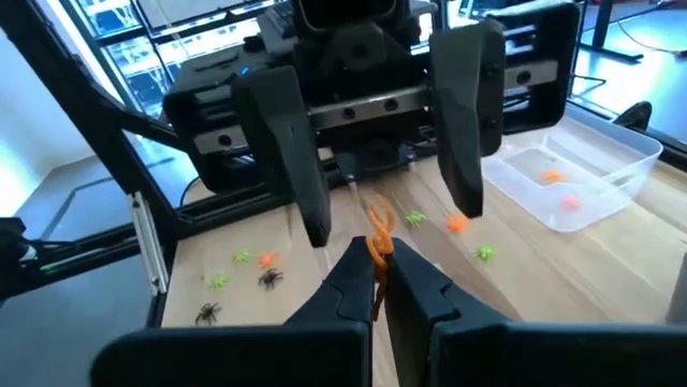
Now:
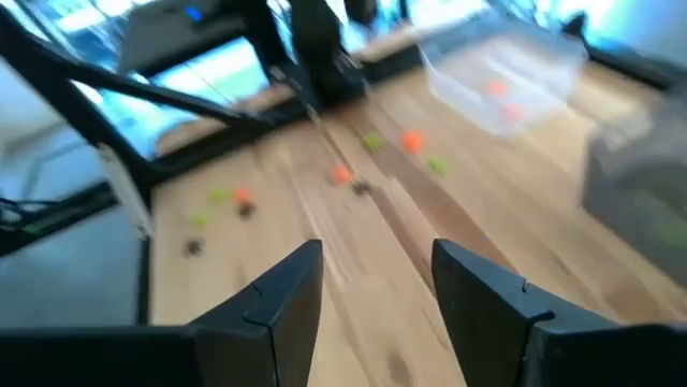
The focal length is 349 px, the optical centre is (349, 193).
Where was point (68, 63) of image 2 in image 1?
[116, 109]
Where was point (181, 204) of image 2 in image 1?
[203, 262]
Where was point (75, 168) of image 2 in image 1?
[106, 200]
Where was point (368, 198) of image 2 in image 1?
hidden
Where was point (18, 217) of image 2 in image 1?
[37, 255]
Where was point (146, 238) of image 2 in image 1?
[158, 294]
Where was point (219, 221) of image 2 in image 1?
[240, 287]
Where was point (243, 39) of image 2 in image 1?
hidden
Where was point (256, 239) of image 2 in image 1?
[277, 313]
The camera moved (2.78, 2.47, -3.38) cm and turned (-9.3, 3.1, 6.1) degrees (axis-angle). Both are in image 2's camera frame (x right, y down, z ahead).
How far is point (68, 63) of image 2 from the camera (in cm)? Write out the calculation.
Match in image 1: (116, 109)
Lens distortion: small
Corrected for the turn = (116, 109) rotated by (9.3, -3.1, -6.1) degrees = (63, 71)
Disparity in y = 71 − 63 = 8 px, too small to triangulate
Depth ≈ 44.2 cm
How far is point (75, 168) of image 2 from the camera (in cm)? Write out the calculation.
Match in image 1: (106, 200)
Lens distortion: small
Corrected for the turn = (106, 200) rotated by (9.3, -3.1, -6.1) degrees = (75, 170)
Disparity in y = 170 − 168 = 2 px, too small to triangulate
Depth ≈ 236.4 cm
